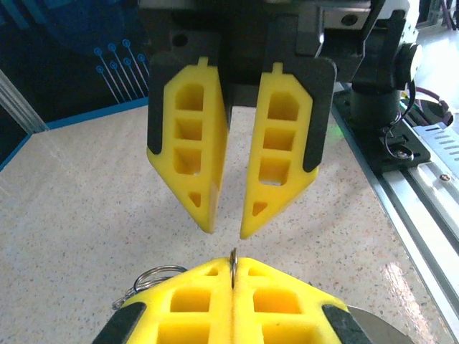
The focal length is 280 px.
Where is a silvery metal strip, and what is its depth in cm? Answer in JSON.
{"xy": [13, 102], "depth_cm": 70.0}
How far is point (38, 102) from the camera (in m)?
0.731
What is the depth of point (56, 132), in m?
0.693
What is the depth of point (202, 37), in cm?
10.5
